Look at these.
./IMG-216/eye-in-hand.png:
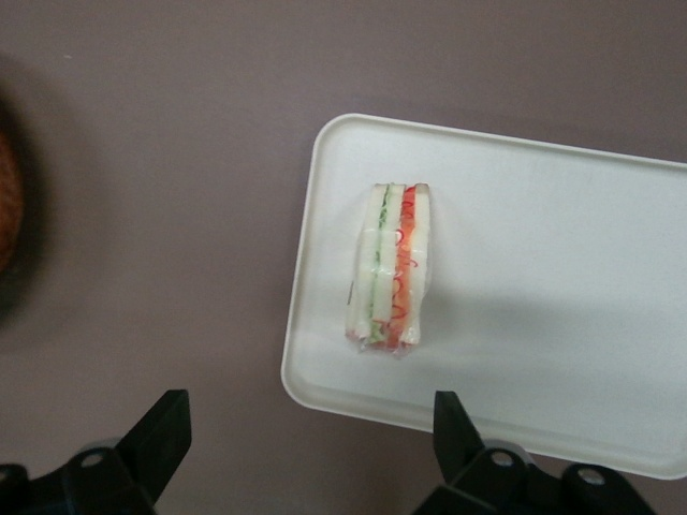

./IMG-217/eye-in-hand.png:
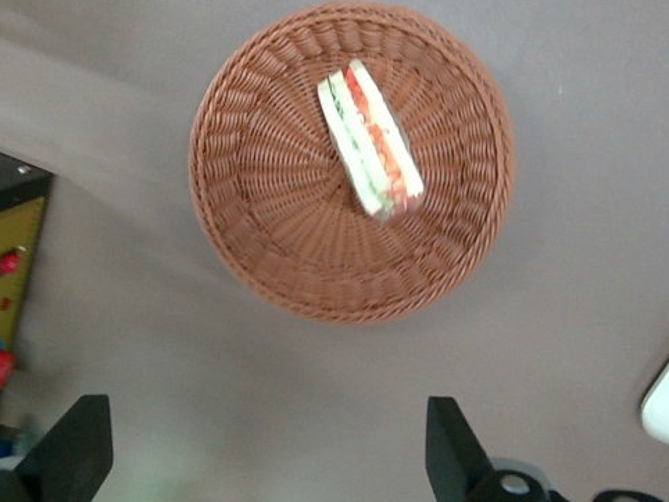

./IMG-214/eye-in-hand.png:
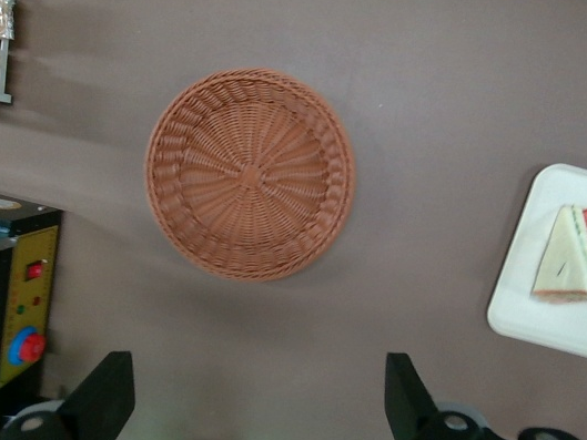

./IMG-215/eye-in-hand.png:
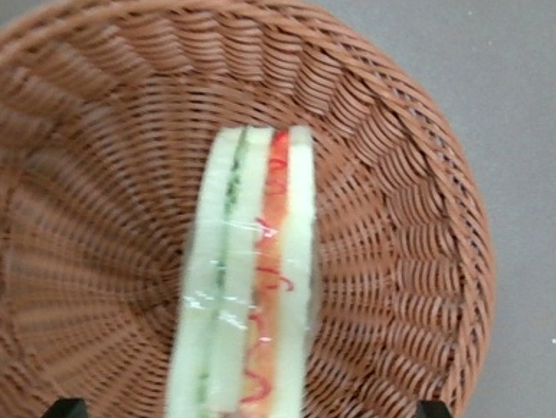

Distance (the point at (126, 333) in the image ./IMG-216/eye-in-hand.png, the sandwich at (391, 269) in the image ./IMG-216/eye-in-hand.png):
28 cm.
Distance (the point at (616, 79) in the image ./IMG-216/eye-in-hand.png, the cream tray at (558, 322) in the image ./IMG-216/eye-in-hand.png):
20 cm.
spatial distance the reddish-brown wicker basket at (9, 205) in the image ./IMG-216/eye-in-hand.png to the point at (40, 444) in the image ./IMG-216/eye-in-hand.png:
26 cm.
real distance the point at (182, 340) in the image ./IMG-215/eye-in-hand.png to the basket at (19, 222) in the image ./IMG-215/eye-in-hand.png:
15 cm.
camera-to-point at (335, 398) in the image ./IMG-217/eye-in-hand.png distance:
62 cm.
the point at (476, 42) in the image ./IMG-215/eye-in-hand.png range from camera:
30 cm.
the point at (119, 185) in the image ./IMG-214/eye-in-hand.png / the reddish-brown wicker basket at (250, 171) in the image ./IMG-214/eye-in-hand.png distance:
21 cm.
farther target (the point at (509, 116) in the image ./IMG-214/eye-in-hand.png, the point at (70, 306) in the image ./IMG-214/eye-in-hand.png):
The point at (70, 306) in the image ./IMG-214/eye-in-hand.png.
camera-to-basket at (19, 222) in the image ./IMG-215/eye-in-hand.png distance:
30 cm.
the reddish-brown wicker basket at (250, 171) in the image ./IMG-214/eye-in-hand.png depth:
63 cm.
